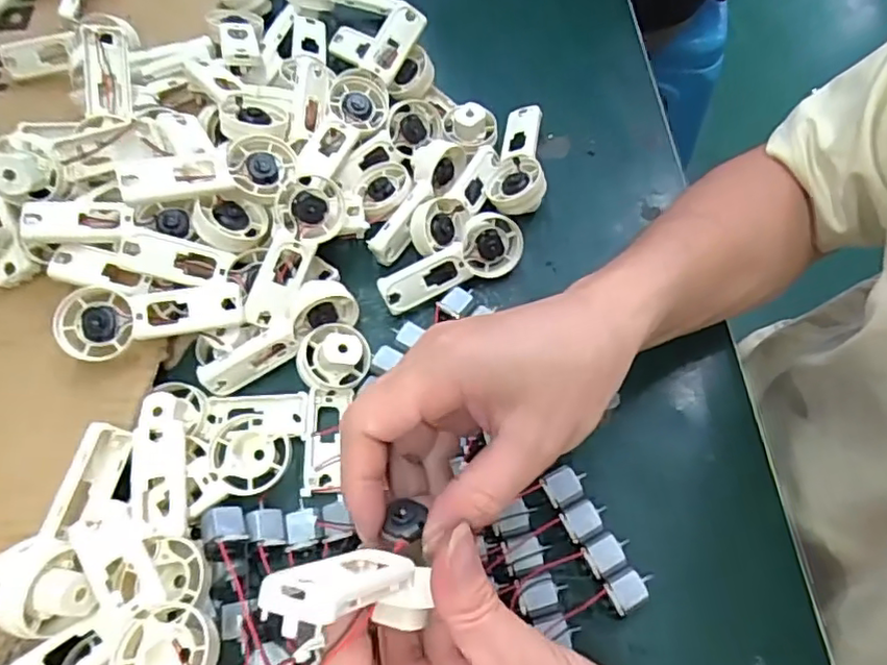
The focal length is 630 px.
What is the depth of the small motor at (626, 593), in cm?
32.2
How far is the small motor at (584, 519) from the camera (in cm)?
33.4
